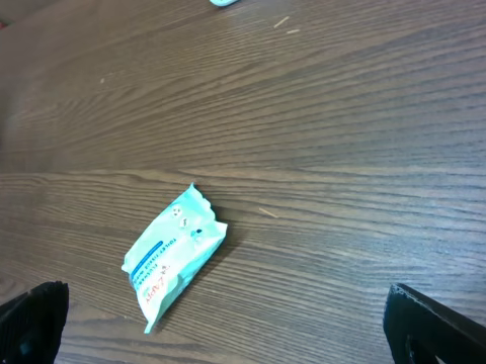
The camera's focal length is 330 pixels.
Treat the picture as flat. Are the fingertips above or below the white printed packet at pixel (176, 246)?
Below
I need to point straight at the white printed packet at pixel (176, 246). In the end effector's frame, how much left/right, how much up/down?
Left 4.4 centimeters, down 10.8 centimeters
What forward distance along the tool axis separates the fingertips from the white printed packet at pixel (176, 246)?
17.6 centimeters
